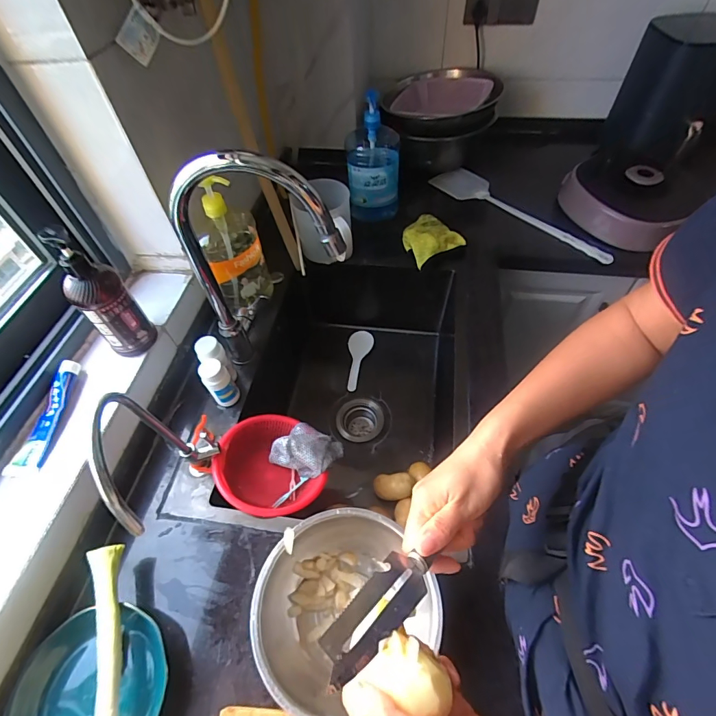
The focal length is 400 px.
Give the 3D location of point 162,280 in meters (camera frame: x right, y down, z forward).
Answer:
(-0.373, -0.147, 0.757)

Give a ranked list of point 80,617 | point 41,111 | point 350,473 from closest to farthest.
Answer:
1. point 80,617
2. point 41,111
3. point 350,473

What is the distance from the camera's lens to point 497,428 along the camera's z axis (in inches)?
14.19

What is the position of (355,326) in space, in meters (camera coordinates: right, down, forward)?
(-0.006, -0.080, 1.017)

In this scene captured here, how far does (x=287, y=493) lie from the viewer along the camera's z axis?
642mm

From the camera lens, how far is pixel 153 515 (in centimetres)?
58.4

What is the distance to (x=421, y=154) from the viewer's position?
101.2 cm

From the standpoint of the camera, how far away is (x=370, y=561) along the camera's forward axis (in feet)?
1.722

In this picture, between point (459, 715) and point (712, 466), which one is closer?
point (712, 466)

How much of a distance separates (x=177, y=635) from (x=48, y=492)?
0.811ft

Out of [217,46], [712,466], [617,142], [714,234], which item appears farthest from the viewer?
[617,142]

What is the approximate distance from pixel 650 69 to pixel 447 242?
23.02 inches

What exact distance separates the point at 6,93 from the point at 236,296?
0.399 m

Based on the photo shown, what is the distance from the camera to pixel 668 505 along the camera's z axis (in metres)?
0.227

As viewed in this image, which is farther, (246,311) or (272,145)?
(272,145)

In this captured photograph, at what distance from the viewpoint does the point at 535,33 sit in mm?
1078

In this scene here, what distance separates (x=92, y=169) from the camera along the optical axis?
0.592m

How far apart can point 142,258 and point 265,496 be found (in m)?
0.493

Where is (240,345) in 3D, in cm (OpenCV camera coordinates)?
(-21.3, -2.2, 71.8)

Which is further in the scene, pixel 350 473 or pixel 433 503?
pixel 350 473

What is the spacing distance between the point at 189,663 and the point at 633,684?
462mm

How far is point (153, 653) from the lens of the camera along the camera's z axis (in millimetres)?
478

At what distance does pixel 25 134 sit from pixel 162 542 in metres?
0.585
